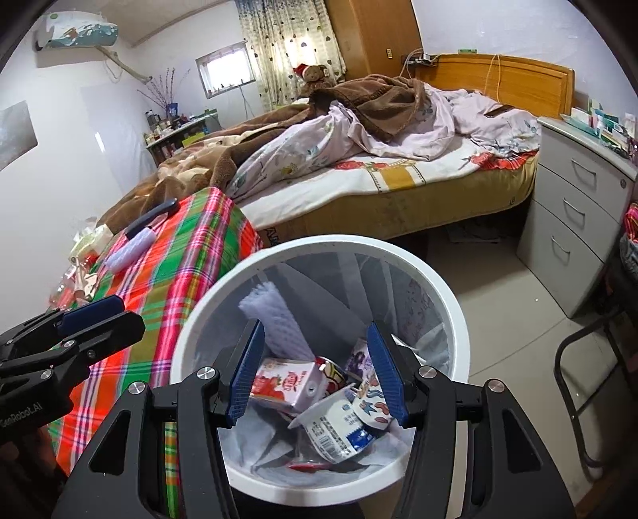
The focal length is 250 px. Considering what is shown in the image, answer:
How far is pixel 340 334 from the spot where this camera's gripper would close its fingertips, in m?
0.192

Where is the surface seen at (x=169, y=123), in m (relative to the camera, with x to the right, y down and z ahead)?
(-1.511, -1.487, 1.953)

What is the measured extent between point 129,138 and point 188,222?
220.1cm

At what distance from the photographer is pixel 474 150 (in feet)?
2.088

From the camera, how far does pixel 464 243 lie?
878 mm

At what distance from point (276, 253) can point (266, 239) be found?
1.271 feet

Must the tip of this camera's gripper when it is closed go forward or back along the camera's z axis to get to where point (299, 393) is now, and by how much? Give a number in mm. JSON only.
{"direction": "forward", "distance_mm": 73}

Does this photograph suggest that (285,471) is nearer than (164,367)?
Yes

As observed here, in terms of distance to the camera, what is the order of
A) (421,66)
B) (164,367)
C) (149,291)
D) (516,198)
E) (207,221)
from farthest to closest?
(421,66)
(516,198)
(207,221)
(149,291)
(164,367)

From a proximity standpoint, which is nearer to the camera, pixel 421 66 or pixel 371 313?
pixel 371 313

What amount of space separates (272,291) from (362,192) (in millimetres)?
437

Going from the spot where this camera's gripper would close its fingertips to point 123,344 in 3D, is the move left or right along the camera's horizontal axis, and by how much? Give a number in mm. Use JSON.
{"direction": "left", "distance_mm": 104}

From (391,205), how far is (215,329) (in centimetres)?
53.3

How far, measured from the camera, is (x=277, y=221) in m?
0.609

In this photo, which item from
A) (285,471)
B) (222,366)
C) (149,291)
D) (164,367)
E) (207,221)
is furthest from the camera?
(207,221)

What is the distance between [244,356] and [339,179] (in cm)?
61.0

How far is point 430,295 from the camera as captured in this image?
184mm

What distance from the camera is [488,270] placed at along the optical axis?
753 mm

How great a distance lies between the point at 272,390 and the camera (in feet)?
0.716

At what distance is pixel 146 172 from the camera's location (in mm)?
1871

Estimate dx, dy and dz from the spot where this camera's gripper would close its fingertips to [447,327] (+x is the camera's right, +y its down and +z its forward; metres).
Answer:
(0.096, 0.009, 0.026)

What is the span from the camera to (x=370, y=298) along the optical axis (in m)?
0.270

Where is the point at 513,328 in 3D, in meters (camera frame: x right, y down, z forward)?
(0.637, 0.201, 0.567)

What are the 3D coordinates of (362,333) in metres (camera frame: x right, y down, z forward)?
(0.064, 0.089, 0.304)

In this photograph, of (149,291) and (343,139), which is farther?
(343,139)

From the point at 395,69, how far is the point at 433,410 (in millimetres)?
2200

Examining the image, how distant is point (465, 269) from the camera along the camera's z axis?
2.585 ft
